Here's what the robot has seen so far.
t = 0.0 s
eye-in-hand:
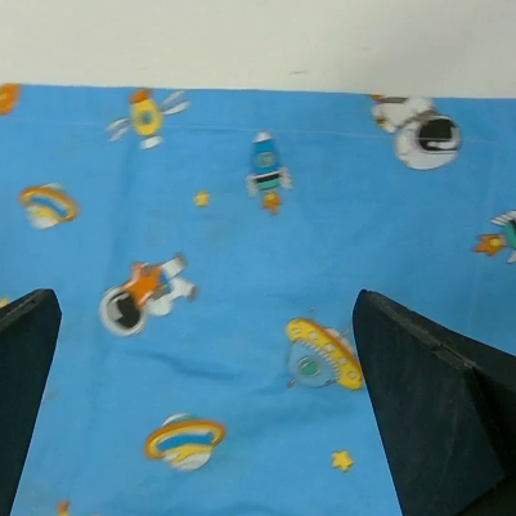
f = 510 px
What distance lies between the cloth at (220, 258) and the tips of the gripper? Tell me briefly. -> Distance from the fingertips to the cloth at (220, 258): 0.195 m.
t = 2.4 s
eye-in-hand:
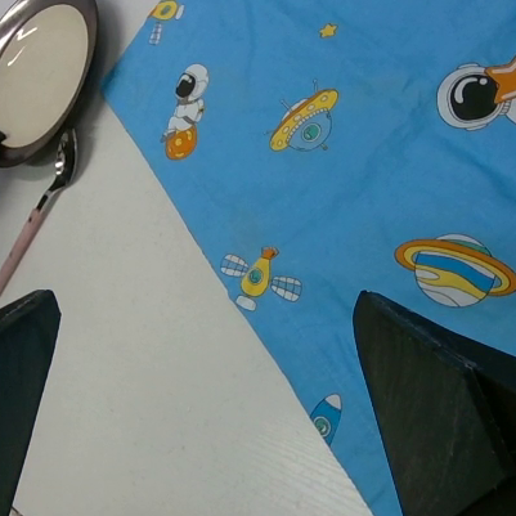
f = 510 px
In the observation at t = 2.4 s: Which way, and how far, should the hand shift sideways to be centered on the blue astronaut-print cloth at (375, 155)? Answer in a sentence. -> Lining my fingers up with the blue astronaut-print cloth at (375, 155) takes a sideways move of 0.104 m to the right.
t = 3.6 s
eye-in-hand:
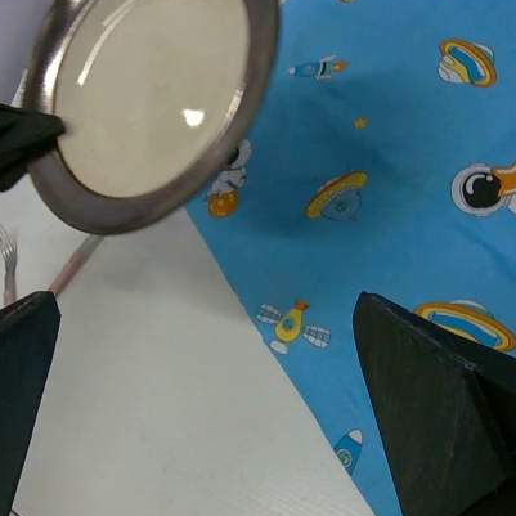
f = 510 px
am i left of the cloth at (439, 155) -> Yes.
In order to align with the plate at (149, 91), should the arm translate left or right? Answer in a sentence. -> To center on the plate at (149, 91), the arm must translate left.
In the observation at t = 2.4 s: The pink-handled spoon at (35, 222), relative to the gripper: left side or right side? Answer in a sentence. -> Measured against the claw, the pink-handled spoon at (35, 222) lies left.
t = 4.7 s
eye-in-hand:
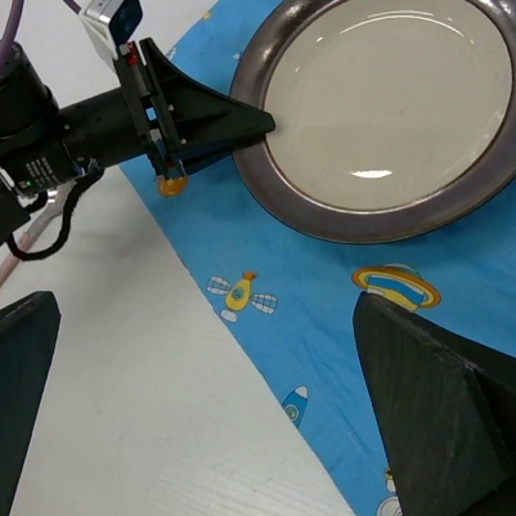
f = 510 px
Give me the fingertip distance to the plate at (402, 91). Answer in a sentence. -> Right now, the plate at (402, 91) is 0.279 m from the gripper tips.
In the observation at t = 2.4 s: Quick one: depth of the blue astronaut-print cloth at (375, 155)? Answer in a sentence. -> Seen from the camera, the blue astronaut-print cloth at (375, 155) lies at a depth of 0.310 m.
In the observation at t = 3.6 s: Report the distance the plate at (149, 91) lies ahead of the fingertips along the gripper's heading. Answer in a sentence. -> Along the tool axis, the plate at (149, 91) sits beyond the tool tip by 0.226 m.
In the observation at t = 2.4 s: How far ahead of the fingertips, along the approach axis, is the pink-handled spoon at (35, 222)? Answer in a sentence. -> Only counting the approach direction, the pink-handled spoon at (35, 222) is forward of the fingertip plane by 0.269 m.
